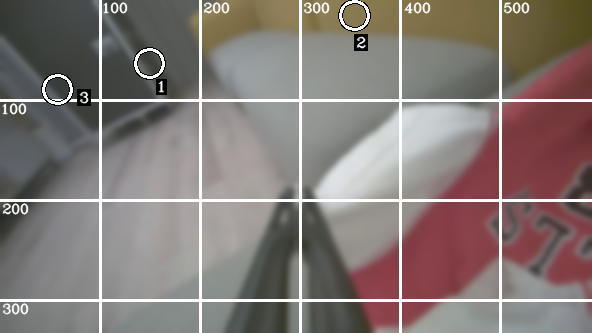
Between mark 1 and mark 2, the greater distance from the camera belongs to mark 1.
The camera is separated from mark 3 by 169 centimeters.
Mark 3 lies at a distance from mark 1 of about 79 centimeters.
